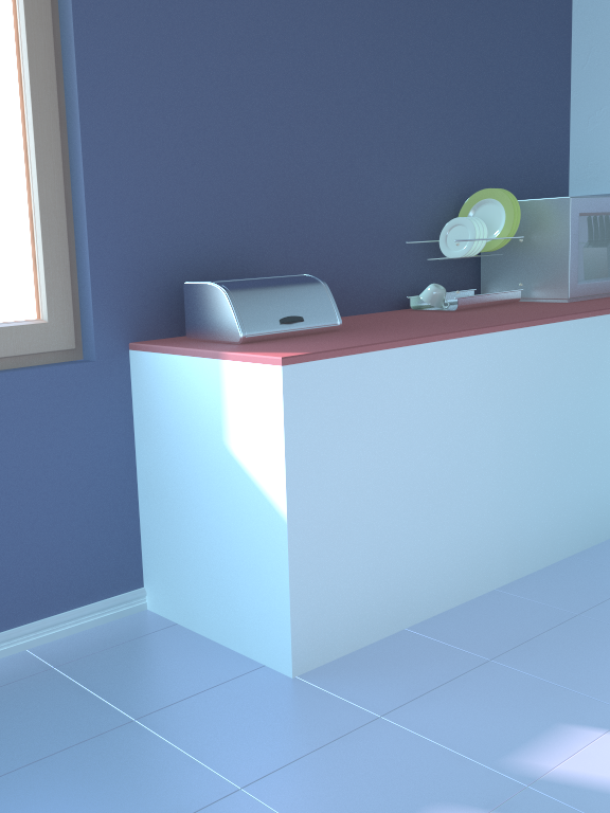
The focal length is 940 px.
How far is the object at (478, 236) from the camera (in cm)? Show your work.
Edge pixels: (474, 217), (474, 256)
Real size ~ 13.1 cm
Size in pixels = 256 - 217 = 39 px
Depth = focal length * real size / size in pixels = 940 * 13.1 / 39 = 315.7 cm
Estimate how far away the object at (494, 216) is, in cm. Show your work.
Edge pixels: (474, 193), (507, 243)
Real size ~ 20.6 cm
Size in pixels = sqrt((507 - 474)**2 + (243 - 193)**2) = 60 px
Depth = focal length * real size / size in pixels = 940 * 20.6 / 60 = 322.7 cm
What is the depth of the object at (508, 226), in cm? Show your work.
Edge pixels: (503, 189), (495, 250)
Real size ~ 21.4 cm
Size in pixels = sqrt((503 - 495)**2 + (250 - 189)**2) = 62 px
Depth = focal length * real size / size in pixels = 940 * 21.4 / 62 = 324.5 cm
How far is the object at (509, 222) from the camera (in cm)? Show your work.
Edge pixels: (500, 188), (495, 250)
Real size ~ 21.4 cm
Size in pixels = sqrt((500 - 495)**2 + (250 - 188)**2) = 62 px
Depth = focal length * real size / size in pixels = 940 * 21.4 / 62 = 324.5 cm
